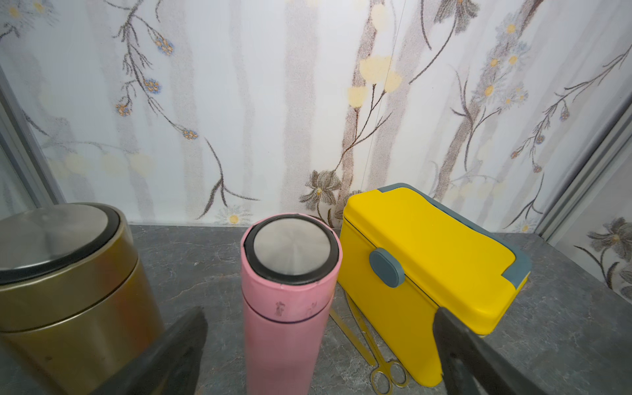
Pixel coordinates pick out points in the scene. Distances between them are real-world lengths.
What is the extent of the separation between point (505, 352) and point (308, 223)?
37.1 centimetres

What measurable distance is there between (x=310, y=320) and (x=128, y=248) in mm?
116

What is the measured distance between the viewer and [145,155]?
0.394 meters

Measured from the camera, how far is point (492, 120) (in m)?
0.467

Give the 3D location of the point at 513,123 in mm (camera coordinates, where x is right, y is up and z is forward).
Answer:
(414, 144, 476)

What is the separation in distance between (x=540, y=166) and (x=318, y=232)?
0.667m

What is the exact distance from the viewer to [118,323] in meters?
0.131

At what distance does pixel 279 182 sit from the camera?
18.21 inches

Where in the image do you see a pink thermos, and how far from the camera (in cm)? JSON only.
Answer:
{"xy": [285, 335], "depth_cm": 13.3}

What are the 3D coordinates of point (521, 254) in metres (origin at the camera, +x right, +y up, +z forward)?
(0.241, -0.068, 0.266)

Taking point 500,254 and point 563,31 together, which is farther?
point 563,31

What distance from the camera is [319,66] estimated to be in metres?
0.373

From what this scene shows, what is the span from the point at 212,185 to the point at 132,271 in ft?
1.067

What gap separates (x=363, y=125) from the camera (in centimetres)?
43.5

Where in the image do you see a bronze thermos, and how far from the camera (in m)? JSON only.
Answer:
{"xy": [68, 290], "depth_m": 0.103}

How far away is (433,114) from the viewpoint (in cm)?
44.3

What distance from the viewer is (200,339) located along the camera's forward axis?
0.283ft

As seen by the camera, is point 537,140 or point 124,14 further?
point 537,140

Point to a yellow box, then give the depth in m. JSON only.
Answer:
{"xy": [427, 274], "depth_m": 0.228}

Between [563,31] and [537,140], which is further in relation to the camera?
[537,140]
